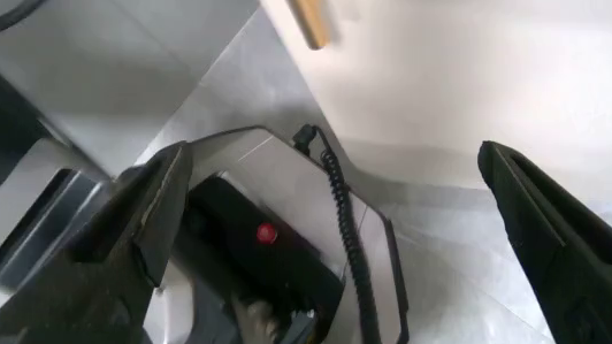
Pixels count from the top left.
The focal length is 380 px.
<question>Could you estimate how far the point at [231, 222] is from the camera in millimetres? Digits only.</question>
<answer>649</answer>
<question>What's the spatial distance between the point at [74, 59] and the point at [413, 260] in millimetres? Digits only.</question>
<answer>708</answer>
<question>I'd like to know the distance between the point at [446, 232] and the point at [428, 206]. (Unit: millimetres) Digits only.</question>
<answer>56</answer>
